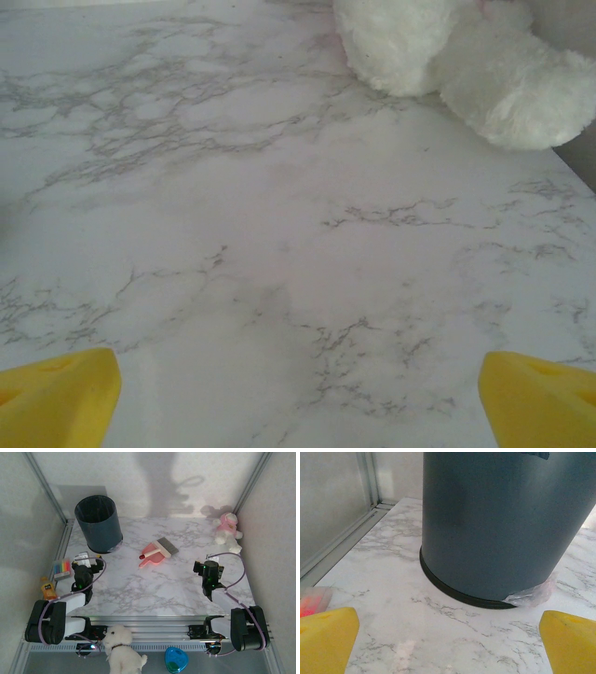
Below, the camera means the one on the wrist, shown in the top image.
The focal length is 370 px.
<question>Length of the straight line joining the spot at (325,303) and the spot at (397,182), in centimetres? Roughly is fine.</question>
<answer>My estimate is 11cm.</answer>
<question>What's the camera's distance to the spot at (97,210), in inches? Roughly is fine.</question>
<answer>The camera is 9in from the spot at (97,210).</answer>
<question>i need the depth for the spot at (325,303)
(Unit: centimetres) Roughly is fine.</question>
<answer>About 21cm from the camera.</answer>
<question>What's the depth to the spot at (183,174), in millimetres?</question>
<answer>Estimated at 258mm.</answer>
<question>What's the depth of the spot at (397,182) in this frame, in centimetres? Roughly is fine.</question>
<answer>Estimated at 26cm.</answer>
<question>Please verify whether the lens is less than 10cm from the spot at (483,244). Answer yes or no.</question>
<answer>no</answer>
